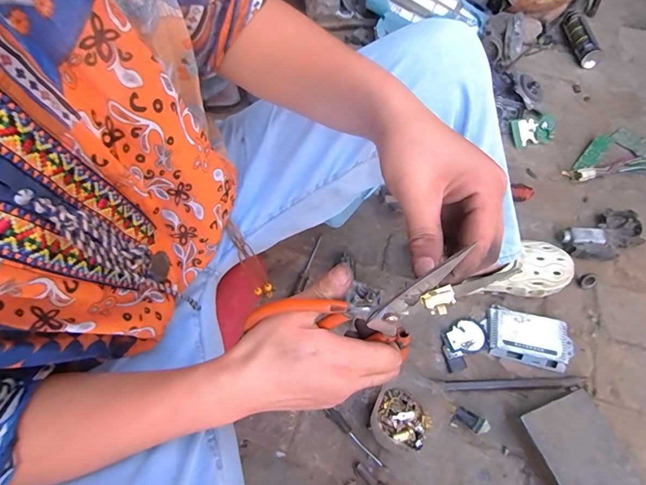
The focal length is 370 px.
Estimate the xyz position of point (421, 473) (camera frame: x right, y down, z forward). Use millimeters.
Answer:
(160, 376, 602)

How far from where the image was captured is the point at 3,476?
0.777 ft

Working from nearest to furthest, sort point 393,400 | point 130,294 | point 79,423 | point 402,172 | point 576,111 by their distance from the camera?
point 402,172 < point 79,423 < point 130,294 < point 393,400 < point 576,111

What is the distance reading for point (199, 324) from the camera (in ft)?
1.36

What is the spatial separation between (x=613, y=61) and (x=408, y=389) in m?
1.06

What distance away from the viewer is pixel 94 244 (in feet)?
0.81

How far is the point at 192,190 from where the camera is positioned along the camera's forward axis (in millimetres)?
317

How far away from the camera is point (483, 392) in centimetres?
65.2

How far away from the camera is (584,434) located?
563mm

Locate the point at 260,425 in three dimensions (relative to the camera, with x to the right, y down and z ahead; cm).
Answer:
(-10.8, 31.7, 64.2)

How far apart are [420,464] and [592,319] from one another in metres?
0.42

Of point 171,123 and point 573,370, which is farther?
point 573,370

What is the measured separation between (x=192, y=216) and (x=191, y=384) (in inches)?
5.79

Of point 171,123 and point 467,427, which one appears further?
point 467,427

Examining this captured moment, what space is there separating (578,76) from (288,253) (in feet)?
3.01

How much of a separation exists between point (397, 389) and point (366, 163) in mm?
403

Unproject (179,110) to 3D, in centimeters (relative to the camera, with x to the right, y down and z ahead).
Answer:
(-10.7, -9.8, 27.6)

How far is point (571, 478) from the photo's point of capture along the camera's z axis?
21.04 inches

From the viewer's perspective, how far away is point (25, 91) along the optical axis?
0.20 m

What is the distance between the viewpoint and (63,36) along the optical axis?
20.1 centimetres

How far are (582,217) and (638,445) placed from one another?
434 mm

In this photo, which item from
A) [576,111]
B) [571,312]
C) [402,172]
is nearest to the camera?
[402,172]

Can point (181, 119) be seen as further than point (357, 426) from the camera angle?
No
